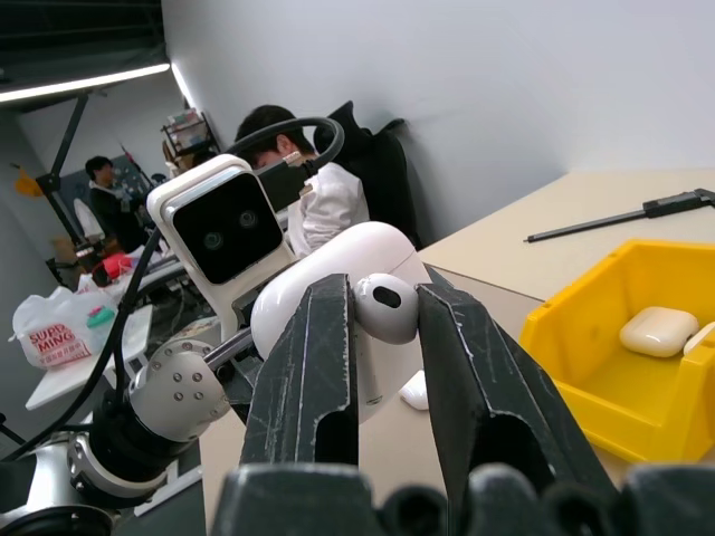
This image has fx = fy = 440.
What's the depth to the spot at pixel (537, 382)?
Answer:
Depth: 65 millimeters.
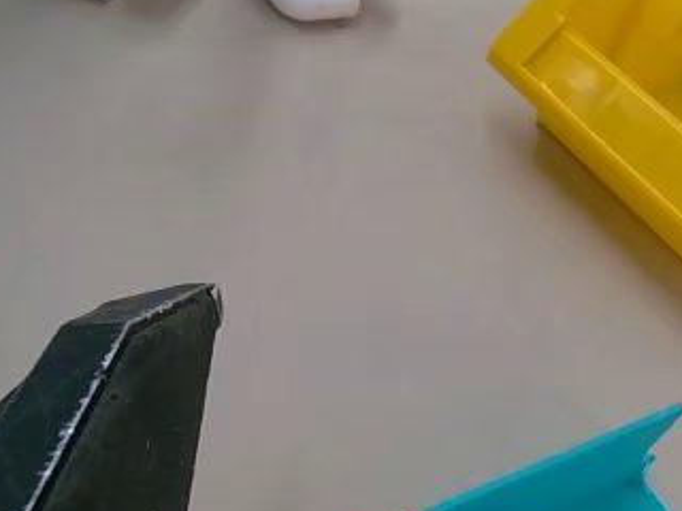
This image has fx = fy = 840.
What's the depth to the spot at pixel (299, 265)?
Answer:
Depth: 237 millimeters.
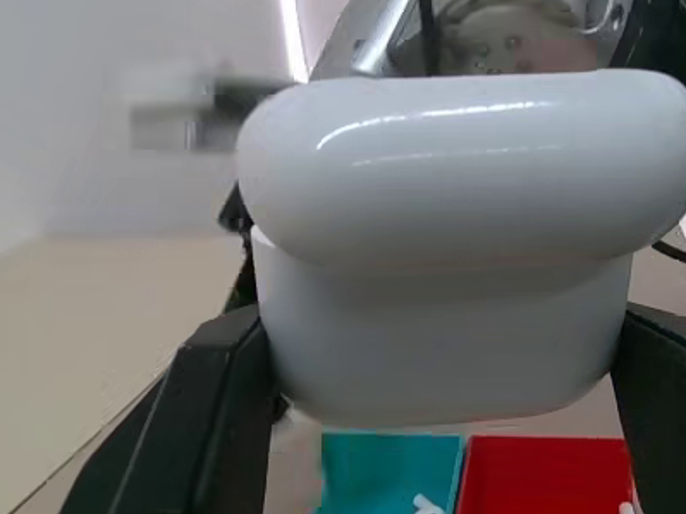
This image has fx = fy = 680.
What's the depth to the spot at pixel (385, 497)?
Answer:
Depth: 305 millimeters.
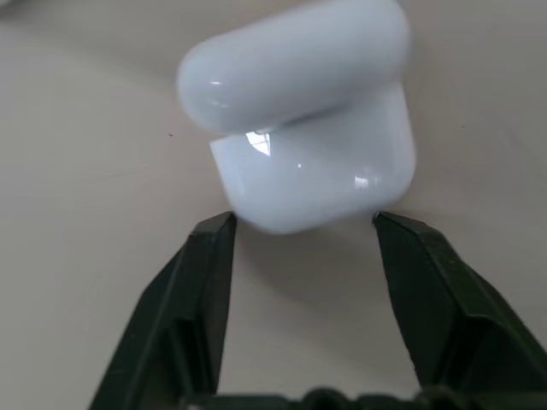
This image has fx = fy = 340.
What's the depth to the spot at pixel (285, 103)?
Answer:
Depth: 69 millimeters.
